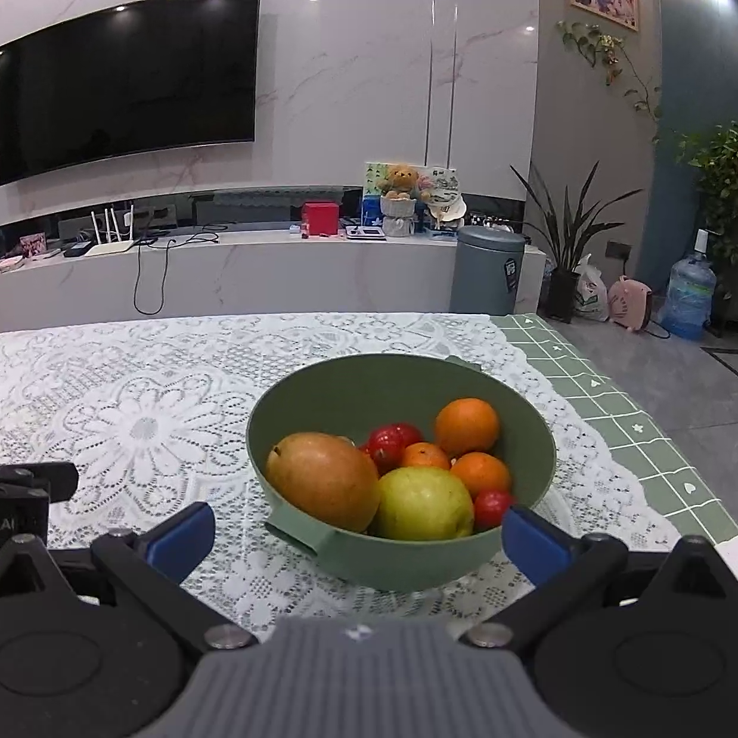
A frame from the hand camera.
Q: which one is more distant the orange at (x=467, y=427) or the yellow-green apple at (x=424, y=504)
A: orange
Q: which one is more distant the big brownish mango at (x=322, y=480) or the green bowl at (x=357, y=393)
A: green bowl
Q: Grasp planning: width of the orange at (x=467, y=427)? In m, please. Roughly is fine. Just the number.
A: 0.05
